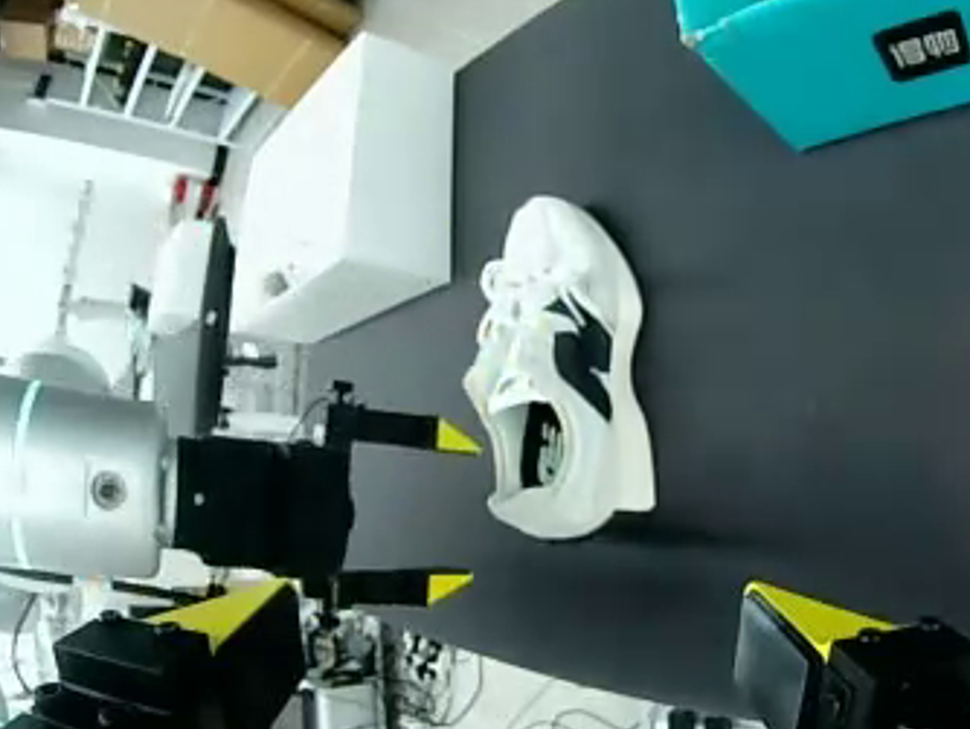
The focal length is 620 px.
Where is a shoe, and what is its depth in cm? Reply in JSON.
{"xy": [564, 384], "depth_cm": 43.6}
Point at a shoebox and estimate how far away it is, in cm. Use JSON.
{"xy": [956, 10], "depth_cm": 22.1}
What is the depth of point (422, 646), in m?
1.853
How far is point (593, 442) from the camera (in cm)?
43.9
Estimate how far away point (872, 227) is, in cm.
35.6
